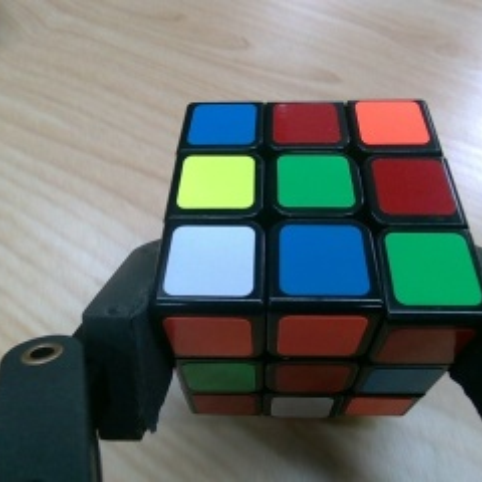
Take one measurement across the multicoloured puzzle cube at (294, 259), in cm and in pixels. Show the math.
True size: about 5.3 cm
Edges: (159, 259), (474, 259)
Apparent size = 474 - 159 = 315 px
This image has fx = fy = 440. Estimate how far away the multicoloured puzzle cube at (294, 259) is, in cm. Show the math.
Depth = focal length * true size / apparent size = 440 * 5.3 / 315 = 7.4 cm
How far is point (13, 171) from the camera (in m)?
0.17
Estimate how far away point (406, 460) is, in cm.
11.8
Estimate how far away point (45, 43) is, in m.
0.21
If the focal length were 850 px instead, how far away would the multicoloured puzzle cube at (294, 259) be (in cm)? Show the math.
Depth = focal length * true size / apparent size = 850 * 5.3 / 315 = 14.3 cm
